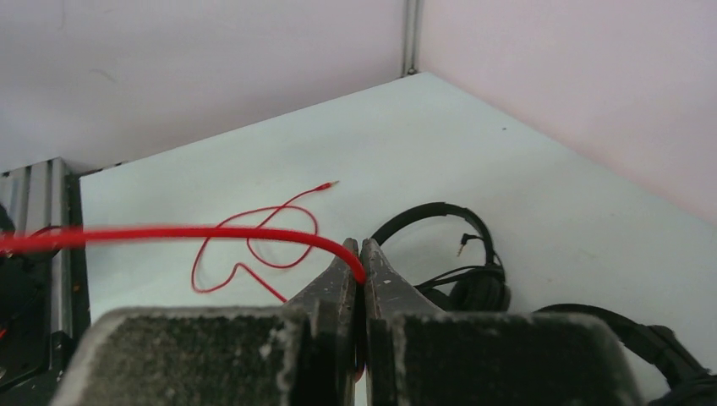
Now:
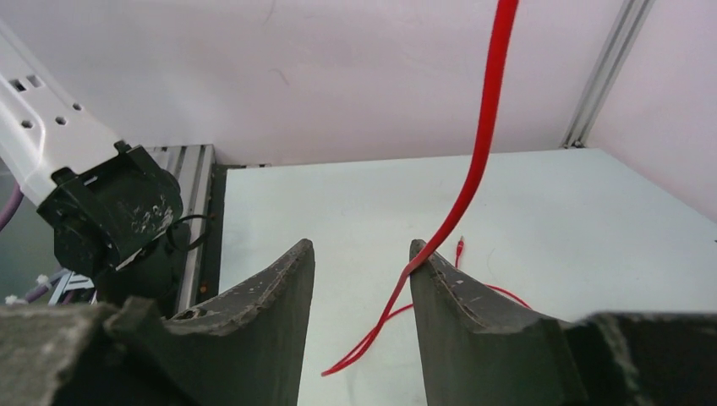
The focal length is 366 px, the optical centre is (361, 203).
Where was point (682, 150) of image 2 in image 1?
[477, 61]
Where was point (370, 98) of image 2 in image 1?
[204, 75]
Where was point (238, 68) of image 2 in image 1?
[52, 77]
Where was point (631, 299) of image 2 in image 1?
[434, 192]
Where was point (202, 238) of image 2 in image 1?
[61, 246]
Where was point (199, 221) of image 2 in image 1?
[58, 231]
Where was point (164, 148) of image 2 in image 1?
[6, 173]
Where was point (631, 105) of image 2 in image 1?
[438, 29]
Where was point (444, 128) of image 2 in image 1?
[287, 86]
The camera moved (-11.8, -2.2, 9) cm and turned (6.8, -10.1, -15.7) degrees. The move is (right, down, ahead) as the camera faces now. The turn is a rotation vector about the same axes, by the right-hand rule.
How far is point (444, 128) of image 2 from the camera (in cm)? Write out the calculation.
In image 1: (287, 86)
Lens distortion: small
Corrected for the turn = (287, 86) rotated by (-6.8, 10.1, 15.7) degrees = (380, 127)
Parallax in x = 380 - 444 = -64 px
Pixels from centre = 380 - 361 = 19 px
Depth = (focal length * move right - pixels from centre * move ahead) / parallax = (366 * (-11.8) - 19 * 9) / (-64) = (-4318.8 - 171) / (-64) = -4489.8 / (-64) = 70.2 cm
